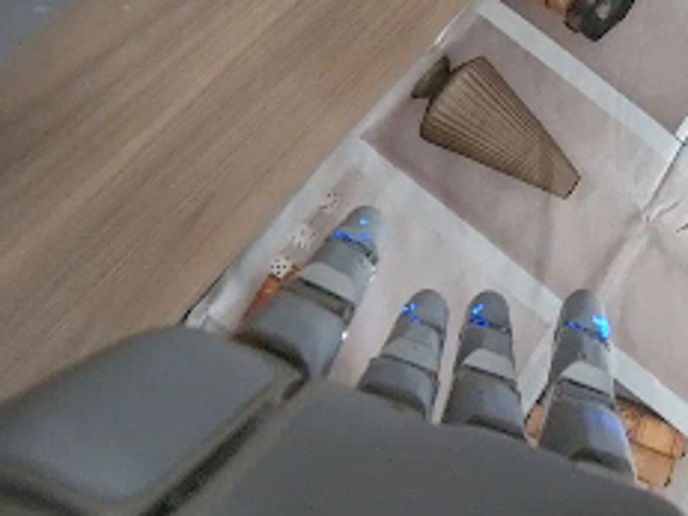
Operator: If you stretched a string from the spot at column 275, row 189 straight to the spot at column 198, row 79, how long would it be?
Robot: about 5.5 inches
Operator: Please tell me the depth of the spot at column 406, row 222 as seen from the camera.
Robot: about 18.4 inches
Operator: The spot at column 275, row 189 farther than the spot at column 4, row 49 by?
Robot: about 8.5 inches
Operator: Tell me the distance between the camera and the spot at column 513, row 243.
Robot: about 17.9 inches
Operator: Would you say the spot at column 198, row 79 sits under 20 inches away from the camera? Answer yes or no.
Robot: yes
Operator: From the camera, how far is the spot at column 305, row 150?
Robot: about 17.4 inches
